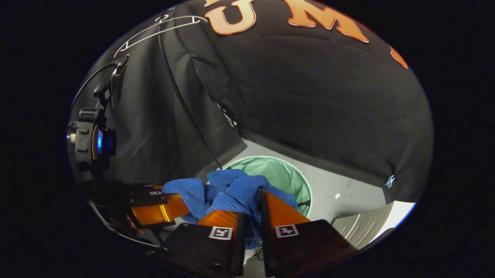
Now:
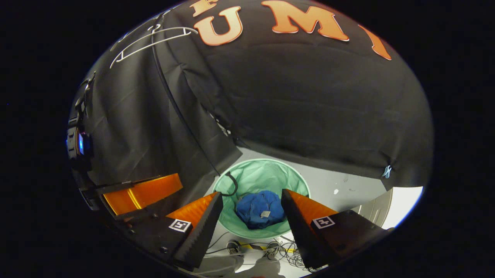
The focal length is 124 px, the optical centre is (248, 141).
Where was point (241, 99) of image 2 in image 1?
[250, 91]
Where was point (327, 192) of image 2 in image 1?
[329, 196]
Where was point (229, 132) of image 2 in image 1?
[235, 123]
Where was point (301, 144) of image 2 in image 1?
[308, 143]
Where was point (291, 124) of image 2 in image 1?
[300, 121]
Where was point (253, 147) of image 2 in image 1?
[259, 141]
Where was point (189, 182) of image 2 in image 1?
[189, 172]
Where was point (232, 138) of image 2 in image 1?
[238, 129]
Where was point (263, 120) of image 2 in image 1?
[271, 114]
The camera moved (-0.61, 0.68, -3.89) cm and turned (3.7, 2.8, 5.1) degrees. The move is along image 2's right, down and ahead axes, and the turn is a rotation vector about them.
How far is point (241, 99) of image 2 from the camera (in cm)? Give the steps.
In image 1: (250, 91)
Lens distortion: too large to triangulate
Depth by eye ≈ 77.0 cm
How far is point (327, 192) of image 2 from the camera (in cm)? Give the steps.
In image 1: (329, 196)
Lens distortion: too large to triangulate
Depth by eye ≈ 86.6 cm
